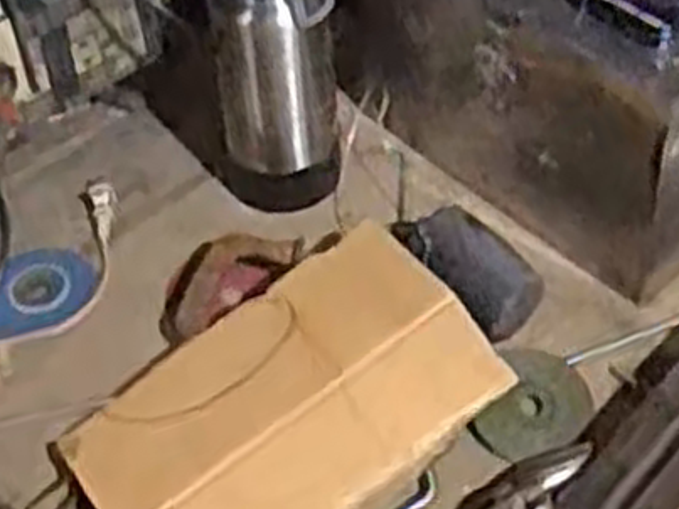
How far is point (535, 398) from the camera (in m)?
0.83
